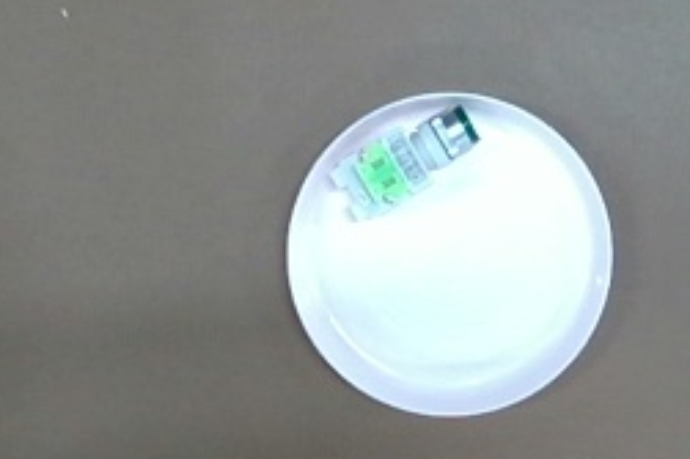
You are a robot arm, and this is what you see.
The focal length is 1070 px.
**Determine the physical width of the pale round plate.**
18.3cm.

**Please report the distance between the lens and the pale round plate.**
61.9cm.

